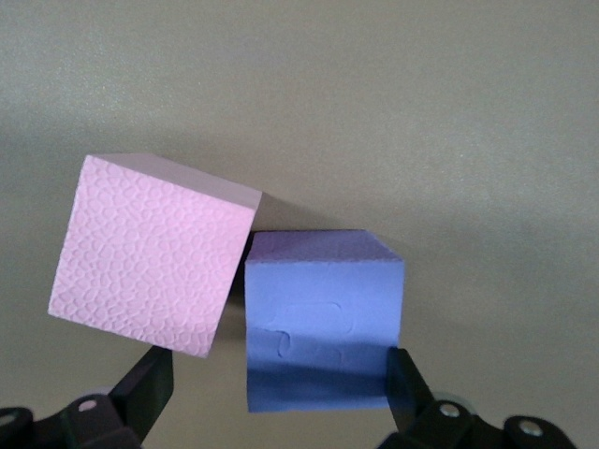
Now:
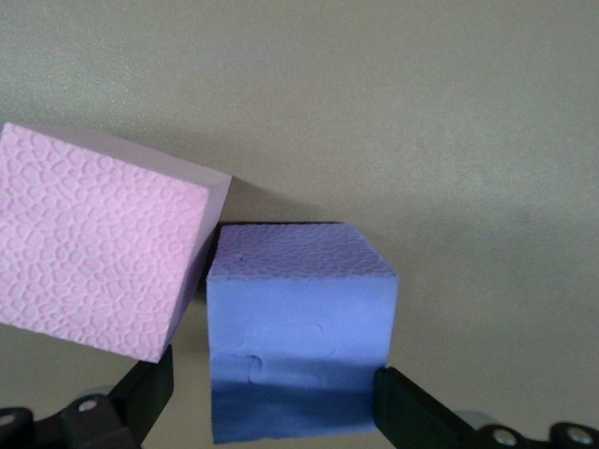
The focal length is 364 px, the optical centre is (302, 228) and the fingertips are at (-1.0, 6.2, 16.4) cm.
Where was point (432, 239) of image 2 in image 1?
[443, 249]
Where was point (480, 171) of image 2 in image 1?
[487, 187]
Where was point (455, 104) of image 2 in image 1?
[464, 127]
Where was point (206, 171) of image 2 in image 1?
[241, 189]
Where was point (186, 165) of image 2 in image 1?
[225, 183]
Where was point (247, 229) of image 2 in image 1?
[276, 234]
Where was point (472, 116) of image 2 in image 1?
[479, 137]
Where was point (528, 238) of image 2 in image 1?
[531, 247]
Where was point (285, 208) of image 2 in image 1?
[310, 219]
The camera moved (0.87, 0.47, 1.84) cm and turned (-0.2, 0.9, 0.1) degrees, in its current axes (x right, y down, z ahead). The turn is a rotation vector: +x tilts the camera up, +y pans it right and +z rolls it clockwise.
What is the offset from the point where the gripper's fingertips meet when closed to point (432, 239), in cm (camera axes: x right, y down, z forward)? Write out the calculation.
In image 1: (443, 249)
Lens distortion: small
With the camera's turn undone = (443, 249) rotated by (0.2, -0.9, -0.1) degrees = (436, 247)
Shift in y = 247 − 239 = 8 px, too small to triangulate
Estimated depth ≈ 17.5 cm
Right of the camera = (x − centre x) × depth ÷ focal length = (432 − 302) × 17.5 ÷ 364 = 6.2 cm
Down from the camera = (y − centre y) × depth ÷ focal length = (239 − 228) × 17.5 ÷ 364 = 0.5 cm
From the fingertips = (right, down, depth) − fingertips = (6.2, 0.5, 17.5) − (-1.0, 6.2, 16.4) = (7.2, -5.7, 1.1) cm
Is that point where the fingertips would close? no
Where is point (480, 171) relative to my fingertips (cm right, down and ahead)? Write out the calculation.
In image 1: (487, 187)
Lens distortion: small
With the camera's turn undone = (487, 187) rotated by (0.2, -0.9, -0.1) degrees = (480, 186)
Shift in y = 186 − 171 = 15 px
Pixels from centre = 186 − 228 = -42 px
Depth = (focal length × move down − pixels from centre × move ahead) ÷ shift = (364 × 0.47 − (-42) × 1.84) ÷ 15 = (171.08 − (-77.28)) ÷ 15 = 248.36 ÷ 15 = 16.6 cm
Right of the camera = (x − centre x) × depth ÷ focal length = (480 − 302) × 16.6 ÷ 364 = 8.1 cm
Down from the camera = (y − centre y) × depth ÷ focal length = (171 − 228) × 16.6 ÷ 364 = -2.6 cm
From the fingertips = (right, down, depth) − fingertips = (8.1, -2.6, 16.6) − (-1.0, 6.2, 16.4) = (9.1, -8.8, 0.2) cm
Is that point where the fingertips would close? no
